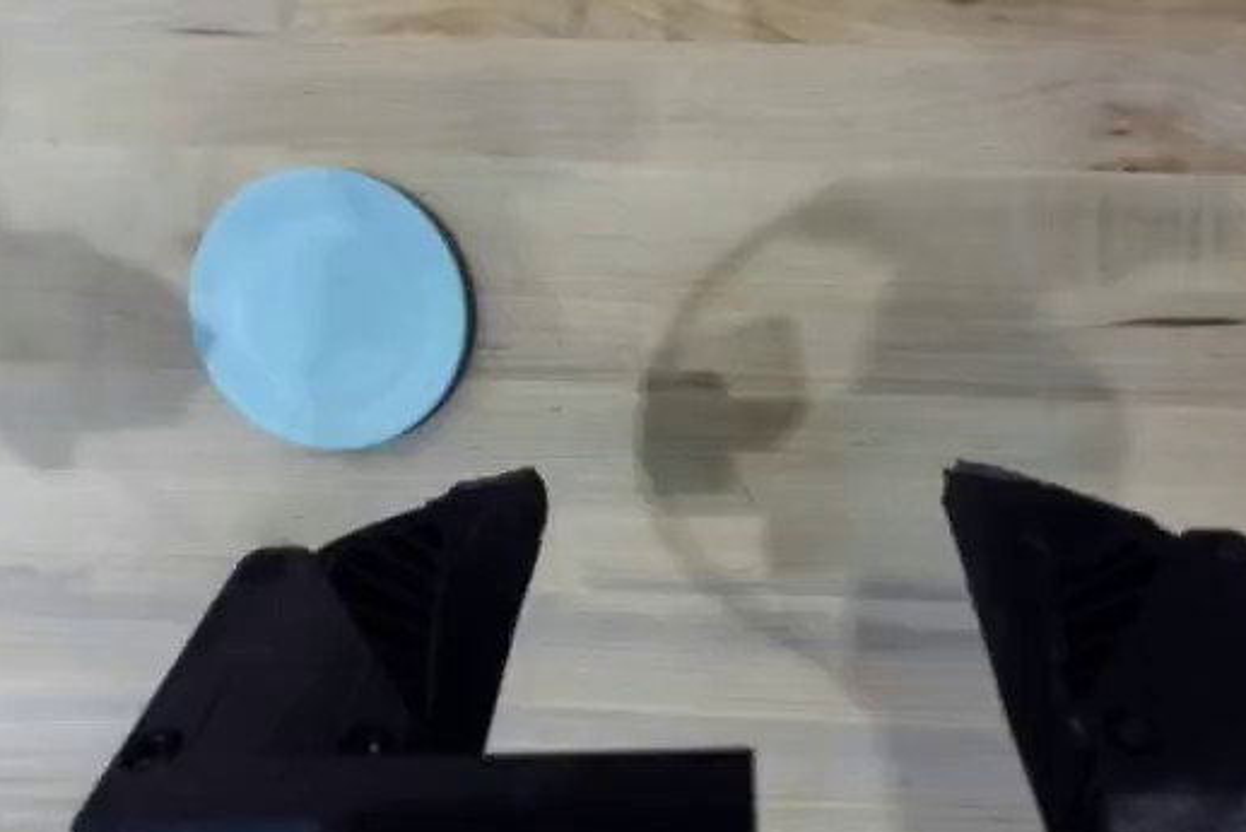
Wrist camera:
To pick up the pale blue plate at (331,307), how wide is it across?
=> Roughly 12.0cm.
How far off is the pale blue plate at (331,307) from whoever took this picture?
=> Roughly 36.3cm.
